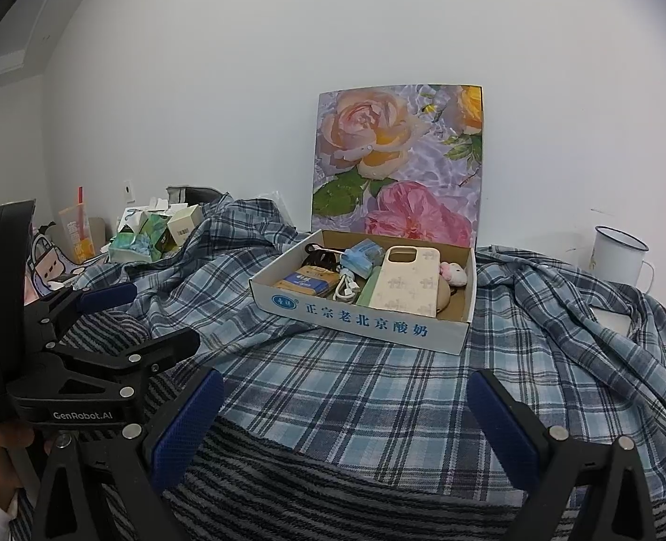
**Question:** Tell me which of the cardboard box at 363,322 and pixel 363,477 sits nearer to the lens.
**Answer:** pixel 363,477

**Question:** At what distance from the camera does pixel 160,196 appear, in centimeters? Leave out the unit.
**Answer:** 82.4

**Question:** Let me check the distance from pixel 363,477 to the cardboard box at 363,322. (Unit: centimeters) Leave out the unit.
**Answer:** 15.3

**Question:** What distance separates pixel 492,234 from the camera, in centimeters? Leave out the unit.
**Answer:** 46.9

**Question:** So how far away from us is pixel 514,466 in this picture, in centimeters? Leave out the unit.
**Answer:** 5.8

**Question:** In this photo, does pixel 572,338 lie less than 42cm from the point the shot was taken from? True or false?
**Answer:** true

